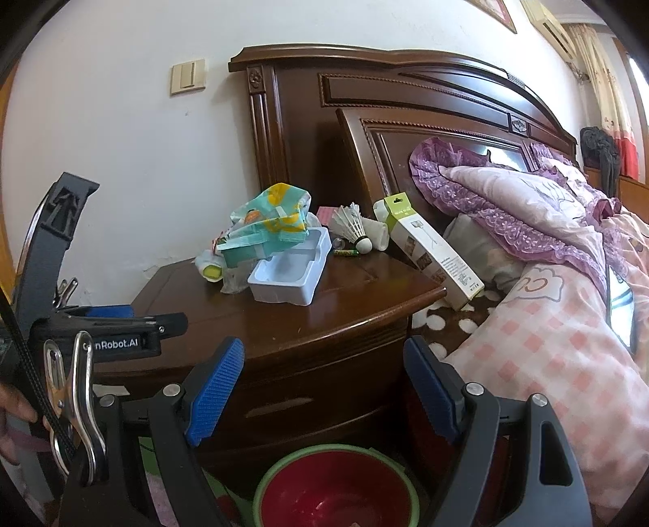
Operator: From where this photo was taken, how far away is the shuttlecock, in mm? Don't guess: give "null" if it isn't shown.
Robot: 404 millimetres.
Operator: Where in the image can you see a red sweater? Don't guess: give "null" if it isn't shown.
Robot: null
